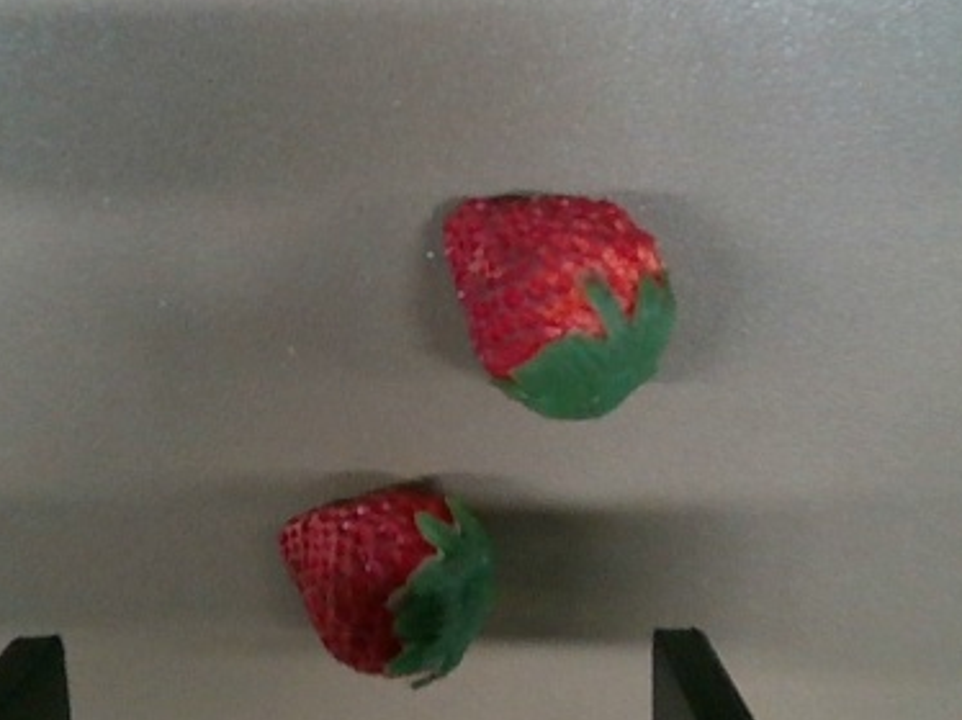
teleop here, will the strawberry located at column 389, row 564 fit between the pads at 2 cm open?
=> No
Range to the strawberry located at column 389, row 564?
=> 15.5 cm
